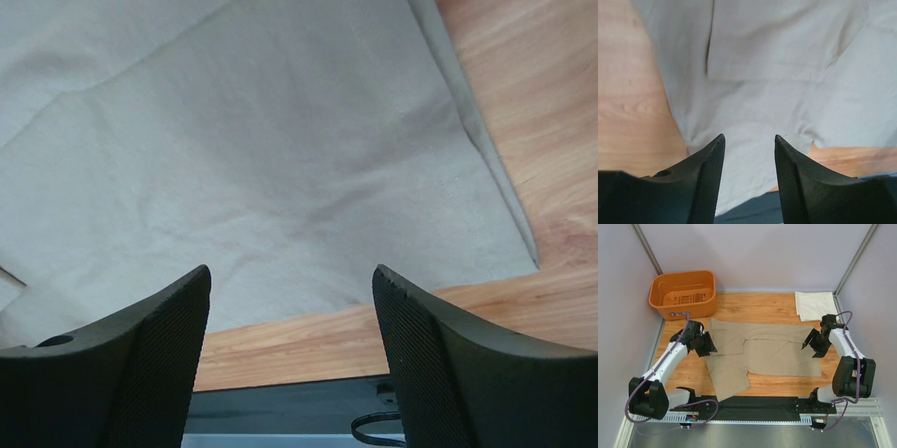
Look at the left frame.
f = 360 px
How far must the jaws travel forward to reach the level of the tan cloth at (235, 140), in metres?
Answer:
The axial distance from the jaws to the tan cloth at (235, 140) is 0.076 metres.
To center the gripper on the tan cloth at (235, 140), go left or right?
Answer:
To line up with the tan cloth at (235, 140), the gripper must shift left.
